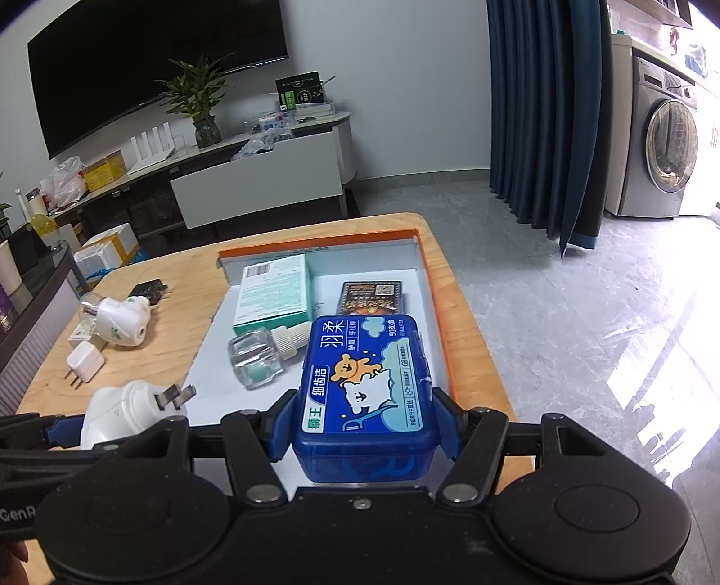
From this vantage point, how far off is the blue floss-pick box at pixel (367,391)?
A: 12.4 centimeters B: 22.1 centimeters C: 39.3 centimeters
A

Depth check: which is nearer the camera, point (106,228) or point (596,99)?
A: point (106,228) B: point (596,99)
B

the depth at point (207,58)?
A: 65.4 centimeters B: 95.6 centimeters
B

Pick the nearer of point (84,340) and point (323,195).
A: point (84,340) B: point (323,195)
A

Camera-to-point (238,166) range?
A: 196.0 centimeters B: 97.8 centimeters C: 277.4 centimeters D: 138.4 centimeters
B

